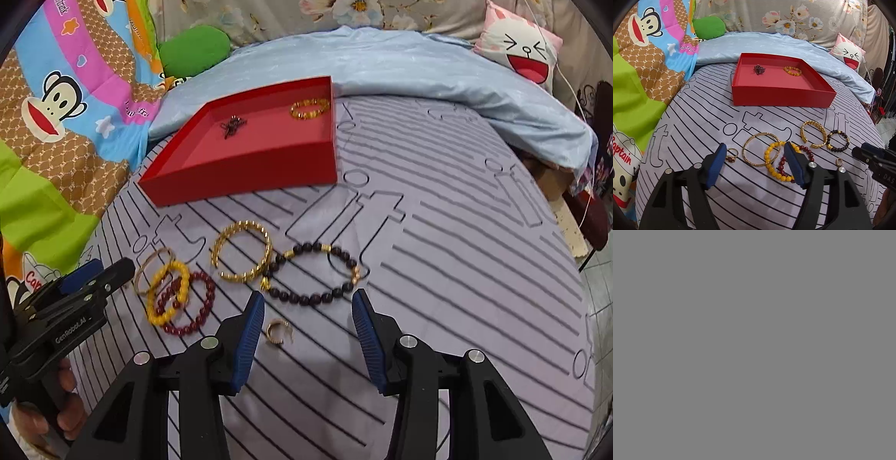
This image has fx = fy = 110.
farther object (the red box near x=783, y=97 | pixel x=725, y=26) ... pixel x=725, y=26
pixel x=792, y=151 depth value ... 0.09 metres
pixel x=792, y=161 range from camera ... 0.09 metres
pixel x=702, y=135 distance to camera ... 0.17 metres
pixel x=674, y=44 range from camera ... 0.28 metres
pixel x=800, y=190 depth value ... 0.12 metres
camera-to-pixel x=822, y=153 distance ... 0.16 metres
